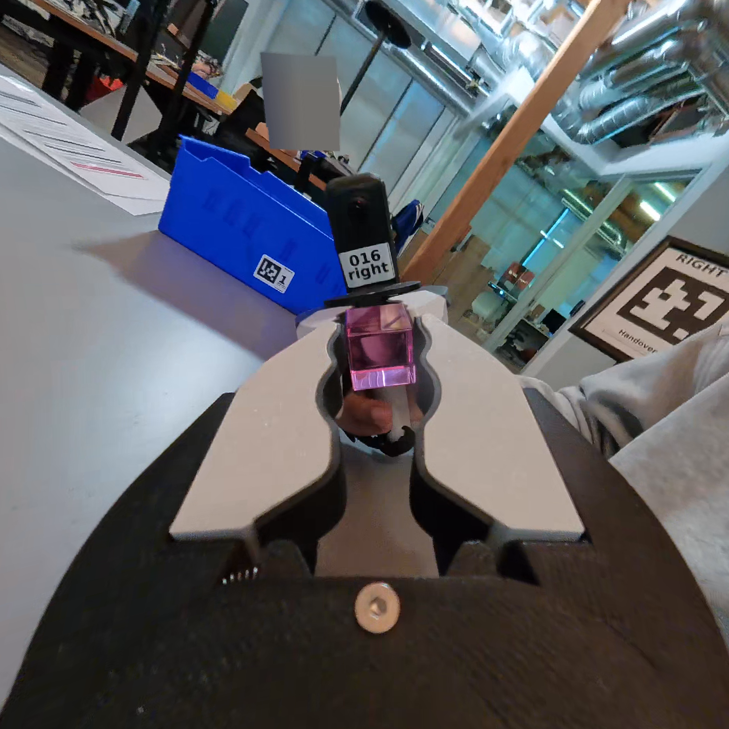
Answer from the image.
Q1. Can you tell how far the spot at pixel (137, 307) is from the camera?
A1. 12in.

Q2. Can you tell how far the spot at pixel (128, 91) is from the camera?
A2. 37in.

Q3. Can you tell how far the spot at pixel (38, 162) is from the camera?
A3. 15in.

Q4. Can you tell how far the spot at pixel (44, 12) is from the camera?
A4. 80in.

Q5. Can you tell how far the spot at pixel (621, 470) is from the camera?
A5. 11in.

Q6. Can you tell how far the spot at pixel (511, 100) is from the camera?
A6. 142in.

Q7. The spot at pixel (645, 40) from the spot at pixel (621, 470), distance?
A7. 116in.

